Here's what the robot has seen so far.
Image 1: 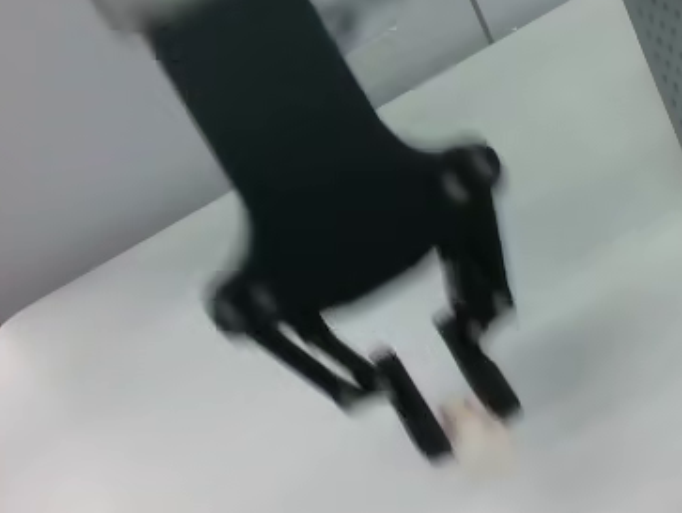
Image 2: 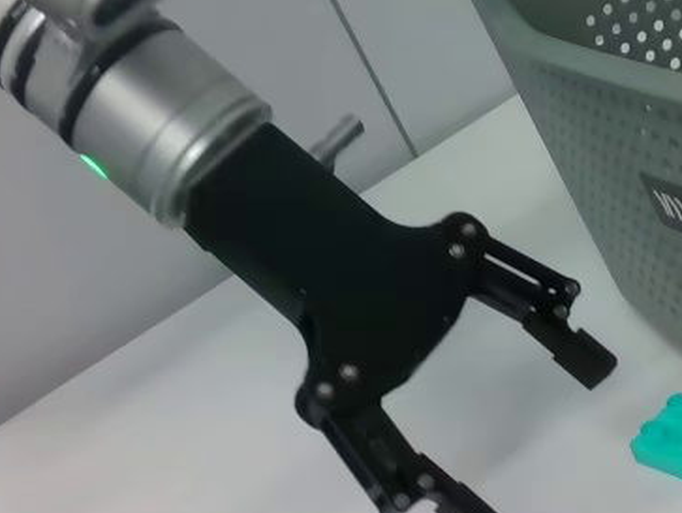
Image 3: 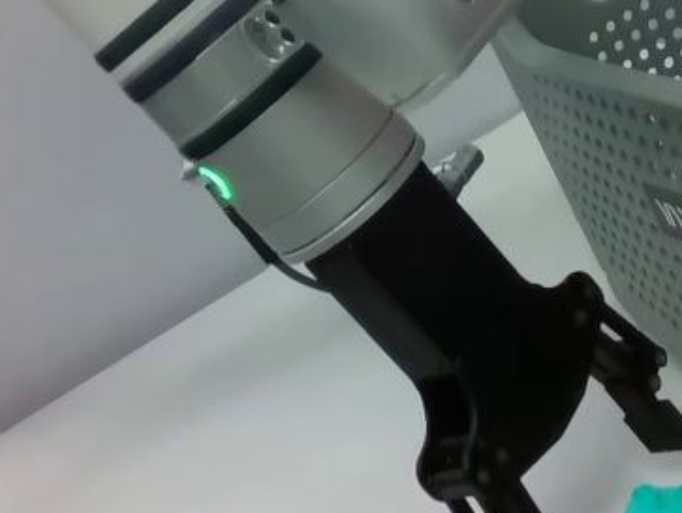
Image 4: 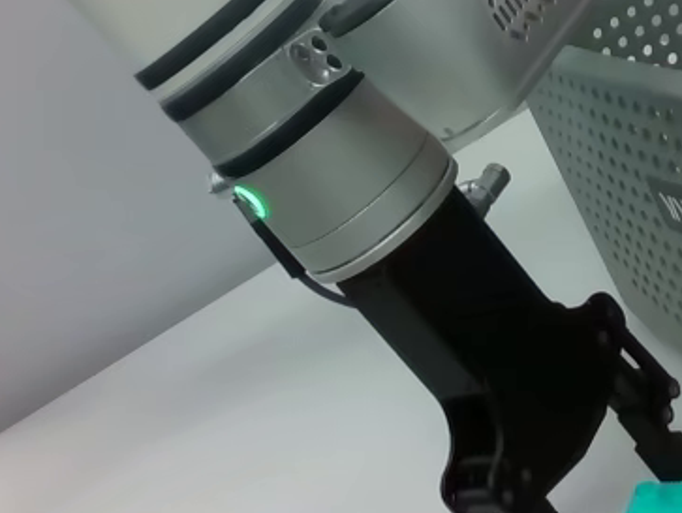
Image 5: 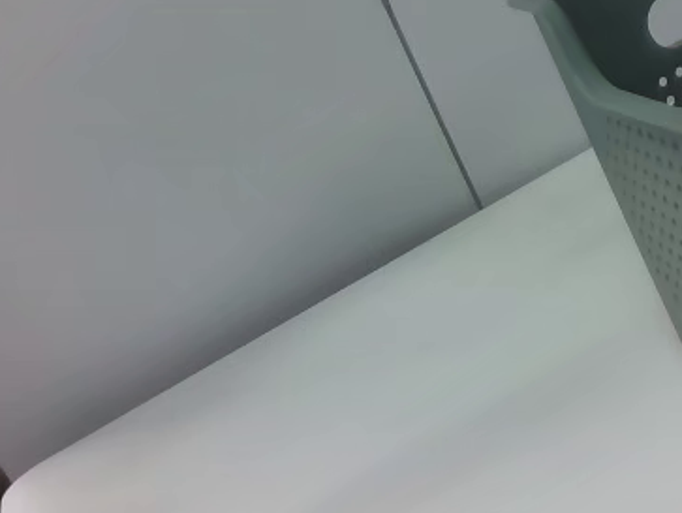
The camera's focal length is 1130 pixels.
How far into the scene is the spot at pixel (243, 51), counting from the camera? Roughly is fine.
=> around 758 millimeters
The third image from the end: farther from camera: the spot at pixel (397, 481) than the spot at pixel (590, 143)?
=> yes
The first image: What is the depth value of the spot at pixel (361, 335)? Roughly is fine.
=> around 543 millimeters
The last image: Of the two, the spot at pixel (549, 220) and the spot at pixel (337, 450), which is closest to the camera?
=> the spot at pixel (337, 450)
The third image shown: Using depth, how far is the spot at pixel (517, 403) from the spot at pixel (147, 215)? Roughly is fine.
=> around 463 millimeters
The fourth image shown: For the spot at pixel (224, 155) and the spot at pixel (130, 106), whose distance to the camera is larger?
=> the spot at pixel (130, 106)
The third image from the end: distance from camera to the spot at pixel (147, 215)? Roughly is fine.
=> around 765 millimeters
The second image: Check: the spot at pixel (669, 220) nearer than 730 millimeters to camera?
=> yes
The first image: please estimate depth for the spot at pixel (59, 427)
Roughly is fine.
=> around 602 millimeters
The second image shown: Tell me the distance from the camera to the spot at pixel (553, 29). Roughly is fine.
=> around 496 millimeters
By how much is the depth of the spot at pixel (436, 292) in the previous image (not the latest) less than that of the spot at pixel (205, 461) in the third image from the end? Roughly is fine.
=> 263 millimeters
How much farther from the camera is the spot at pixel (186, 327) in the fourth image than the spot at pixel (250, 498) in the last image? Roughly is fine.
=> 152 millimeters
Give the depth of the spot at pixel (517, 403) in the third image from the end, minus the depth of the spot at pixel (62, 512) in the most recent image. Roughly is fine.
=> -355 millimeters
